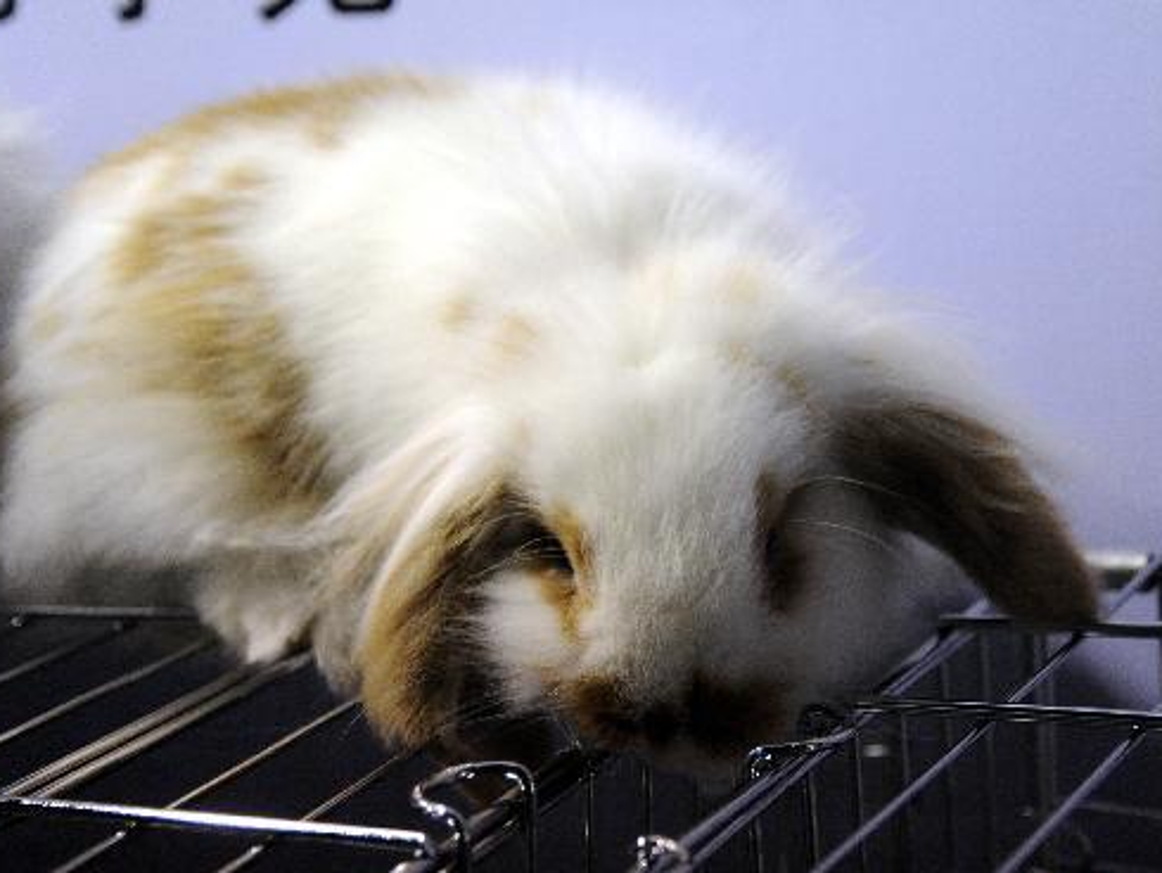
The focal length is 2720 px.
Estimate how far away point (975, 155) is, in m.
0.784
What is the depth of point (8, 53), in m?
0.861
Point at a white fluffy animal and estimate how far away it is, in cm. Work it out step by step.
Position in the image: (506, 418)
Opposite edges: (22, 304), (1084, 570)
Size in pixels = √((1084 - 22)² + (570 - 304)²) = 1095 px
Real size ≈ 27.0 cm
Depth = focal length · real size / size in pixels = 2720 · 27.0 / 1095 = 67.1 cm
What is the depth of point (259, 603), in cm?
72.7
